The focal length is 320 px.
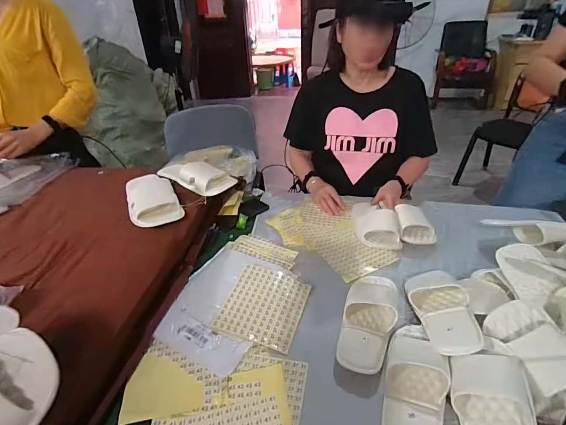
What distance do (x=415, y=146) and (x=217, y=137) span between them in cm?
102.2

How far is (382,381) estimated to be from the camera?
0.532 meters

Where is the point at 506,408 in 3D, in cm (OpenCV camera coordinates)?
(31.3, 27.4, 45.3)

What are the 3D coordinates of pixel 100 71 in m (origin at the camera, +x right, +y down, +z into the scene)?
(-1.265, -0.979, 2.244)

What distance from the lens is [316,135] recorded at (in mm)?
1201

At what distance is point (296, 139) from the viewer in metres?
1.231

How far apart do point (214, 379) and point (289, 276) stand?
0.263 metres

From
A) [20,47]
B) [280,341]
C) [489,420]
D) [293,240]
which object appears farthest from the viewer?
[20,47]

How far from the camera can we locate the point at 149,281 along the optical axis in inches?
24.32

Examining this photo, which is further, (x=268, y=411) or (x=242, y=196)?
(x=242, y=196)

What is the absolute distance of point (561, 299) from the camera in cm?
58.5

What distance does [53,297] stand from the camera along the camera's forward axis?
564mm

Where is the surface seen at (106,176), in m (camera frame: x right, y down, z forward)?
(-0.538, -0.108, 0.986)

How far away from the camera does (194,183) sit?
2.833 feet

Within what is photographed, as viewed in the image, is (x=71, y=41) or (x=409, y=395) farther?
(x=71, y=41)

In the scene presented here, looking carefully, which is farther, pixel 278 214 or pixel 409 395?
pixel 278 214

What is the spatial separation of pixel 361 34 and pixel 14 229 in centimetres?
101.1

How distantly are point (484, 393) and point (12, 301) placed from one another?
0.771m

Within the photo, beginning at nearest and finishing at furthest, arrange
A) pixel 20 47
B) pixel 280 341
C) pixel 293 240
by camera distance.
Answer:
1. pixel 280 341
2. pixel 293 240
3. pixel 20 47

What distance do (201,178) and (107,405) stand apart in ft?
1.775

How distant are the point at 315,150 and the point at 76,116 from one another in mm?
825

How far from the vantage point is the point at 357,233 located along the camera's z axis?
32.94 inches

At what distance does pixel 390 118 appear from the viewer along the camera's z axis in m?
1.022
